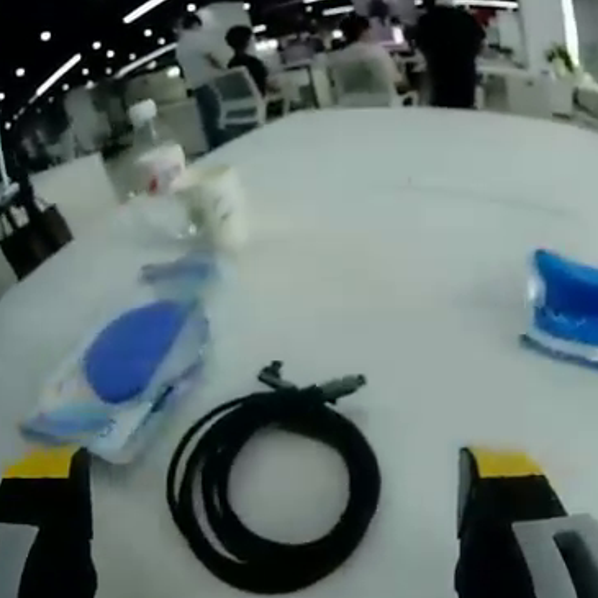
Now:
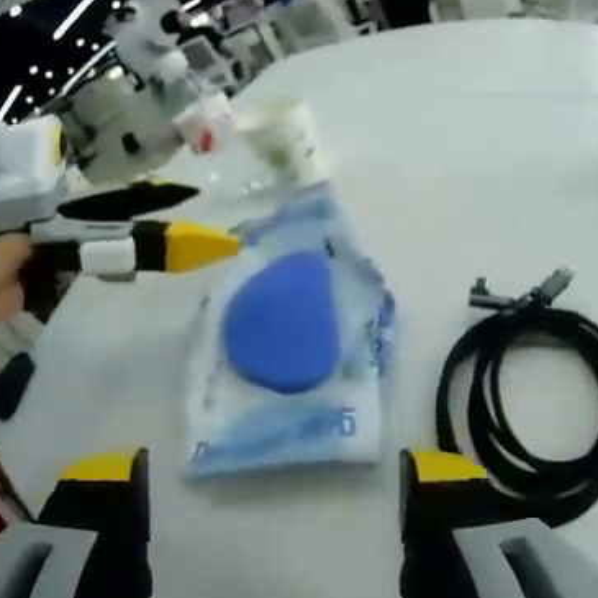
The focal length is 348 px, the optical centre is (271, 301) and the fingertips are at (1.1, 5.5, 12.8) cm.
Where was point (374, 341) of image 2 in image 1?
[167, 386]
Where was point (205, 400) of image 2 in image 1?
[59, 385]
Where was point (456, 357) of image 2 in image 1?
[212, 417]
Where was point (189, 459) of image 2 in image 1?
[29, 418]
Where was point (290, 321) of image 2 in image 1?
[132, 351]
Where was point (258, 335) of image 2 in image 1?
[110, 353]
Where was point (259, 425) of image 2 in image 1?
[74, 413]
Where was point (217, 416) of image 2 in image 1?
[59, 398]
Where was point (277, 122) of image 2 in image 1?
[200, 186]
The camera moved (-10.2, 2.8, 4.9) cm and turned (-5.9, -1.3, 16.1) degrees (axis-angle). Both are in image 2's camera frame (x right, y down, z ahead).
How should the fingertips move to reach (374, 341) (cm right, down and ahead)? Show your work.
Match in image 1: (167, 386)
Lens distortion: small
Corrected for the turn = (167, 386) rotated by (5.9, 1.3, -16.1) degrees = (200, 372)
Disparity in x = 200 - 374 = -174 px
Pixels from centre = 200 - 271 = -71 px
Depth = (focal length * move right - pixels from centre * move ahead) / disparity = (348 * (-10.2) - (-71) * 4.9) / (-174) = (-3549.6 - (-347.9)) / (-174) = -3201.7 / (-174) = 18.4 cm
Right of the camera ≈ 5.6 cm
Down from the camera ≈ 2.2 cm
From the fingertips = (right, down, depth) - fingertips = (5.6, 2.2, 18.4) - (1.1, 5.5, 12.8) = (4.5, -3.3, 5.6) cm
Would the fingertips close on that exact spot? no
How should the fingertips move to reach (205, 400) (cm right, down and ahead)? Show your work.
Match in image 1: (59, 385)
Lens distortion: too large to triangulate
Depth by eye ≈ 19.4 cm
Right of the camera ≈ -3.8 cm
Down from the camera ≈ 5.8 cm
From the fingertips = (right, down, depth) - fingertips = (-3.8, 5.8, 19.4) - (1.1, 5.5, 12.8) = (-4.9, 0.3, 6.6) cm
Would the fingertips close on that exact spot? no
